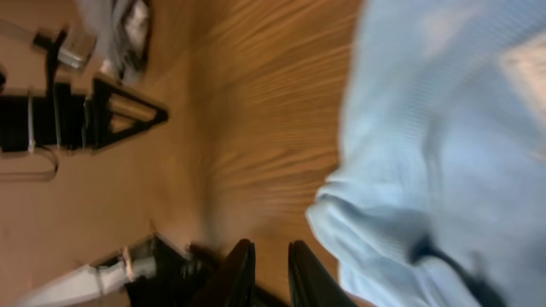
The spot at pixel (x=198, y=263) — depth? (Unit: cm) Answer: 51.6 cm.
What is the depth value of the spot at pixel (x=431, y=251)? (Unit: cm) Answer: 18.8 cm.
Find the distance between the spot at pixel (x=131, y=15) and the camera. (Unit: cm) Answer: 49.3 cm.
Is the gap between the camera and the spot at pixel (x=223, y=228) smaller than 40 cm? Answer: No.
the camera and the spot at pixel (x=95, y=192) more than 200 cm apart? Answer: No.
